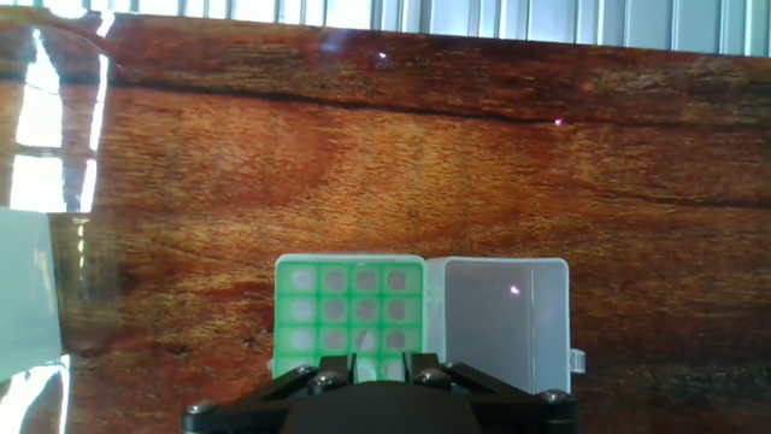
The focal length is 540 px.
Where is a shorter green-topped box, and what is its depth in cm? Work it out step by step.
Position in the image: (349, 295)
Edges: (275, 316), (422, 318)
Apparent size = √((422 − 275)² + (318 − 316)²) = 147 px
Physical size ≈ 8.3 cm
Depth = focal length × physical size / apparent size = 540 × 8.3 / 147 = 30.5 cm
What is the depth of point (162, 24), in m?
0.449
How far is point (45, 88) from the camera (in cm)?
44.8
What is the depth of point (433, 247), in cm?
44.1
